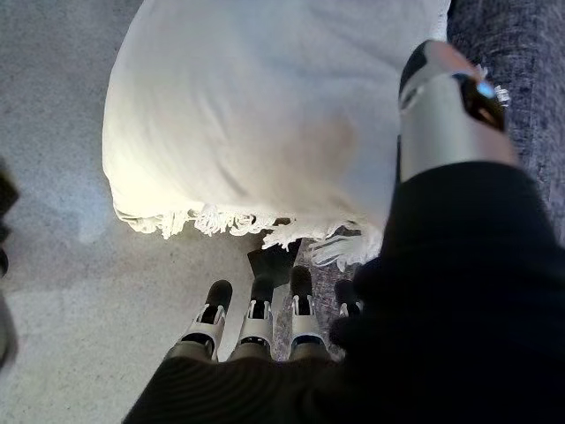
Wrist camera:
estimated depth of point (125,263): 35 cm
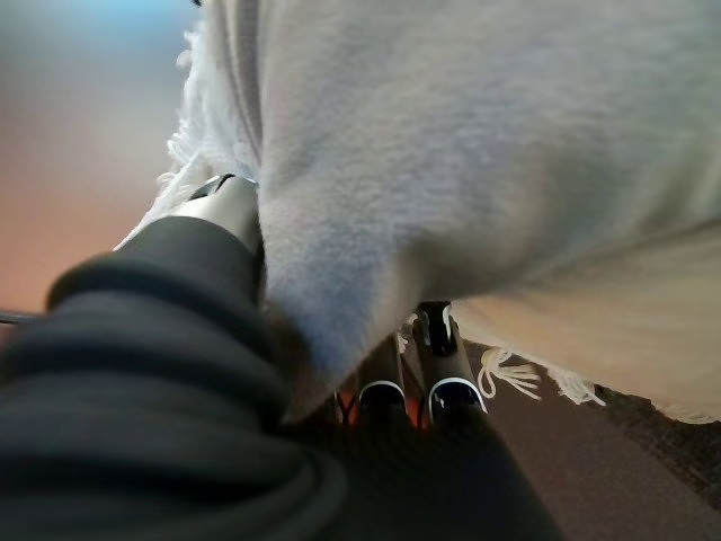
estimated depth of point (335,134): 7 cm
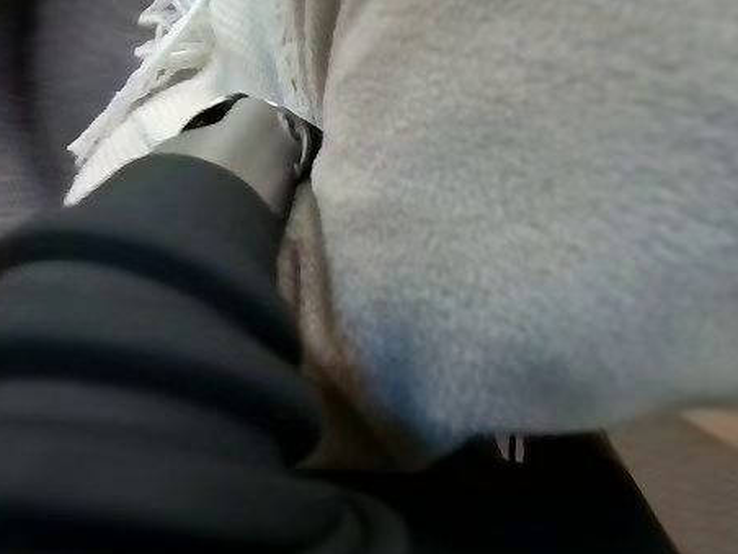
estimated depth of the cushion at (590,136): 6 cm
